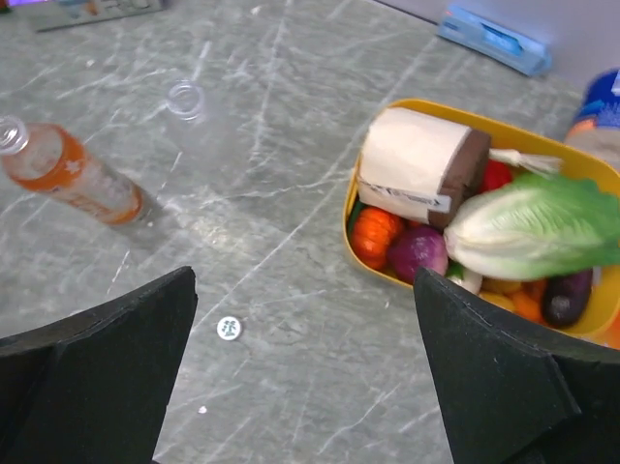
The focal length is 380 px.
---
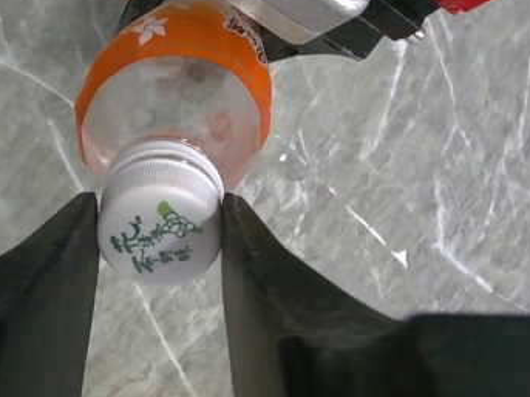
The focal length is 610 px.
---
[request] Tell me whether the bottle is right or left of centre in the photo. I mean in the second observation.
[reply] Left.
